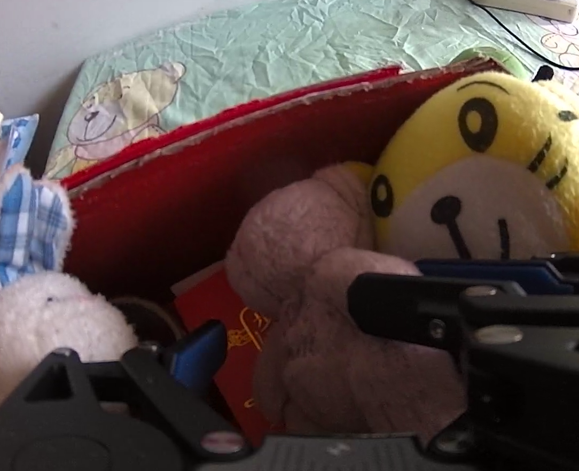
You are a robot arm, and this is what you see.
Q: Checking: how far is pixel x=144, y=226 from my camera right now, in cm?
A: 18.8cm
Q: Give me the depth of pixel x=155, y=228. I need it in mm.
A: 191mm
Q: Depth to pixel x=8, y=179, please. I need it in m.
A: 0.123m
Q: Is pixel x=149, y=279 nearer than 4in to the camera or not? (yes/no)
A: no
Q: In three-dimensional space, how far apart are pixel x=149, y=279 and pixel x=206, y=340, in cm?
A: 10.4cm
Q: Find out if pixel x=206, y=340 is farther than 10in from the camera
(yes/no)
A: no
